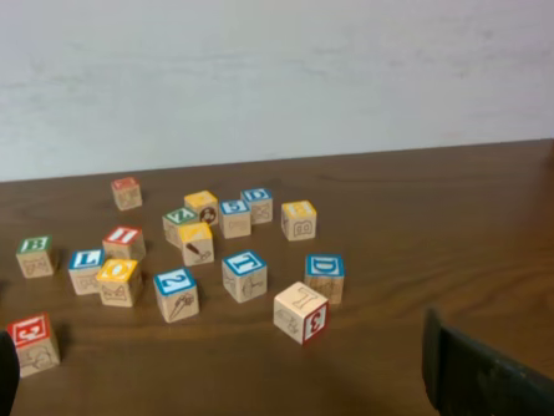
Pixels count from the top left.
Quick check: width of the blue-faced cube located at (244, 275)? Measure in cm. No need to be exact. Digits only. 4
